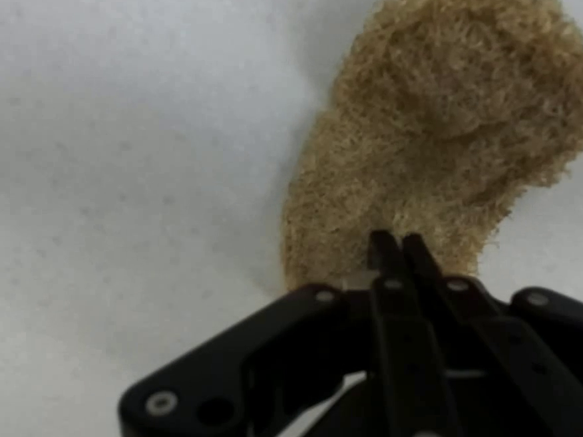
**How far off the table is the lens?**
about 6.6 inches

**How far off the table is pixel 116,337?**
about 0.0 inches

